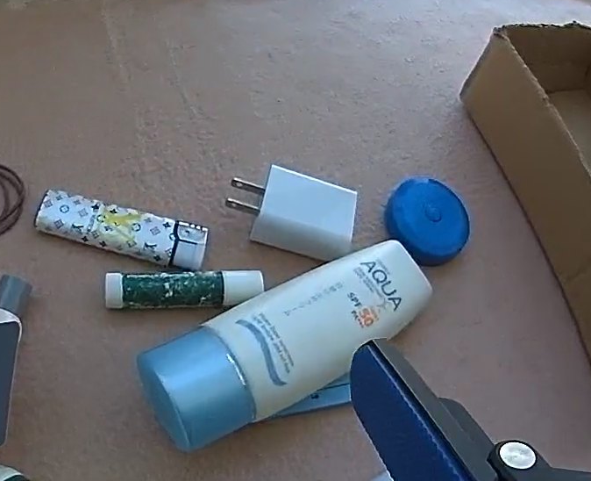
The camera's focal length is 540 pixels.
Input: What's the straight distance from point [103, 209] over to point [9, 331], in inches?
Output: roughly 3.1 inches
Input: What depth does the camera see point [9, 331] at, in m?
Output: roughly 0.182 metres
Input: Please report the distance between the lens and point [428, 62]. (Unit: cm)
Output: roughly 37.7 centimetres
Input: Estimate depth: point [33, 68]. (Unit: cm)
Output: roughly 28.3 centimetres
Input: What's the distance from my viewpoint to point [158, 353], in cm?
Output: roughly 19.3 centimetres
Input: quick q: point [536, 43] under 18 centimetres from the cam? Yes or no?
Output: no
